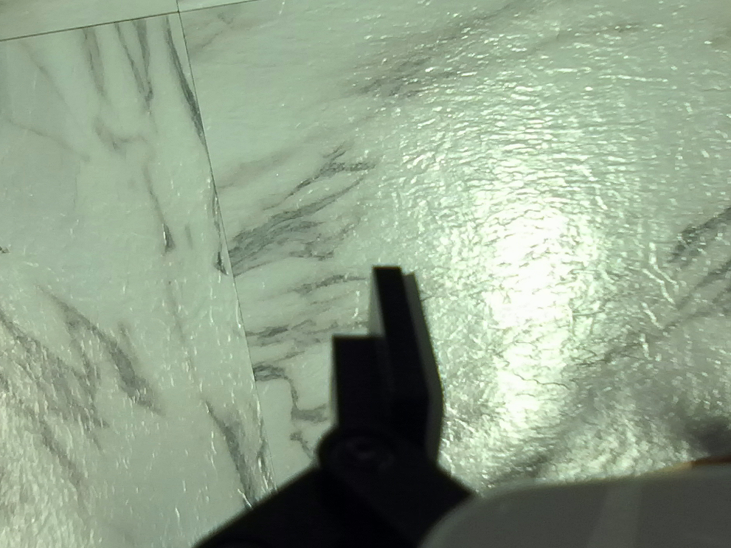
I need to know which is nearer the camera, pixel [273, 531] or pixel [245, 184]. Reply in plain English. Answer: Looks like pixel [273, 531].
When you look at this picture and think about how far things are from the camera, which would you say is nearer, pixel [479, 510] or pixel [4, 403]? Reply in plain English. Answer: Pixel [479, 510] is the nearer one.
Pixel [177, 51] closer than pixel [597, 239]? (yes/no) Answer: yes
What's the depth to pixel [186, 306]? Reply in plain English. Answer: The camera is 0.414 m from pixel [186, 306].
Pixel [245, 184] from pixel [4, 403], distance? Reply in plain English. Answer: It comes to 0.168 m.
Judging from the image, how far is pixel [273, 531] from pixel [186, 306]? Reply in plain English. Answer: Roughly 0.331 m in a straight line.
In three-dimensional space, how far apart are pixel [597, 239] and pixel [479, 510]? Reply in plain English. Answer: roughly 0.417 m
